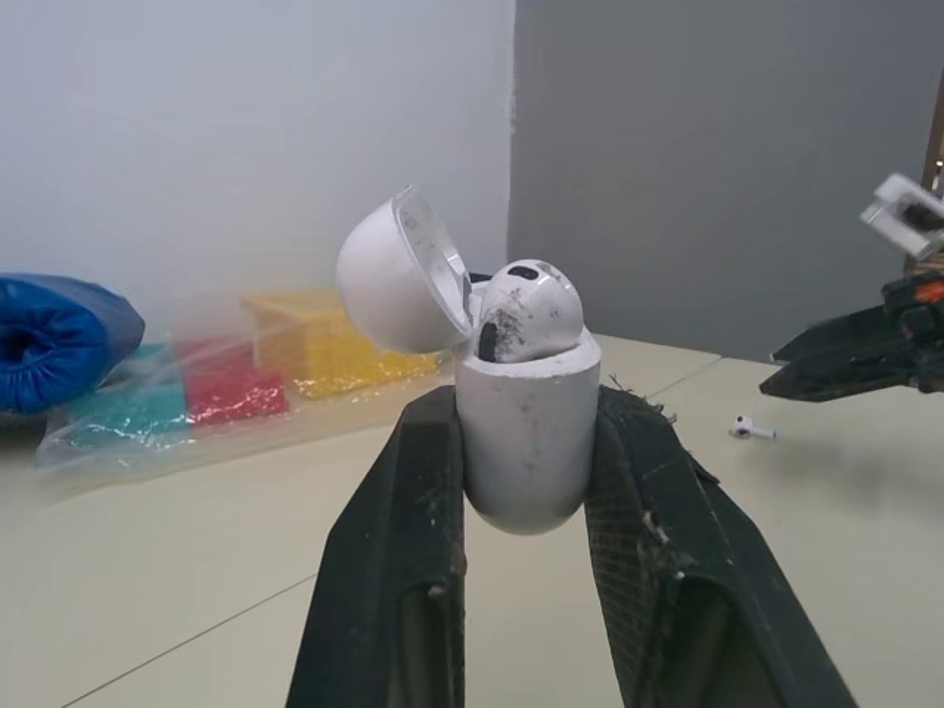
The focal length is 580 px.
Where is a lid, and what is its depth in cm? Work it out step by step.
Position in the image: (404, 286)
Edges: (368, 215), (436, 350)
Size in the image = √((436 - 368)² + (350 - 215)²) = 151 px
Real size ≈ 2.0 cm
Depth = focal length · real size / size in the image = 580 · 2.0 / 151 = 7.7 cm
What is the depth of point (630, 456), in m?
0.070
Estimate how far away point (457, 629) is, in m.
0.061
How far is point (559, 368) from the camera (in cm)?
7.4
